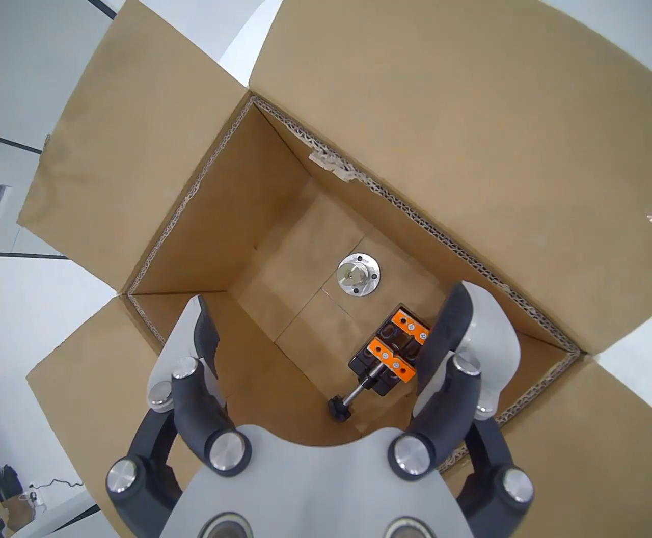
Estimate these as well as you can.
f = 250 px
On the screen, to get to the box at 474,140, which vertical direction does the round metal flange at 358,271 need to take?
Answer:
up
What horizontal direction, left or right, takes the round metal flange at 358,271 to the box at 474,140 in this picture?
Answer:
right
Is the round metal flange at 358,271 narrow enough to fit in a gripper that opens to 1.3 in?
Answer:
Nope.
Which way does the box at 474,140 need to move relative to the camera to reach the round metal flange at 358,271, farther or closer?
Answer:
farther
